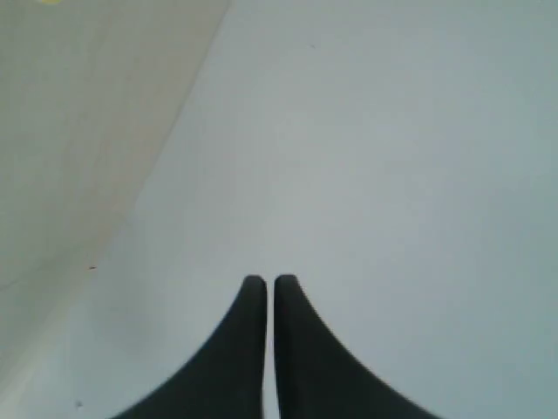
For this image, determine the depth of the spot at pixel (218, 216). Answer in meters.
0.474 m.
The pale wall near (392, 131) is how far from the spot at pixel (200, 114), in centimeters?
20.7 cm.
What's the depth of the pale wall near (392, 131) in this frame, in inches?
16.6 in.
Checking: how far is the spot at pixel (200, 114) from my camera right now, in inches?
18.8 in.
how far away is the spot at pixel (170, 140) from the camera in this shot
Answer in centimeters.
48.8 cm.
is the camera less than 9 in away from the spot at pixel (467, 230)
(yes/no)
No.
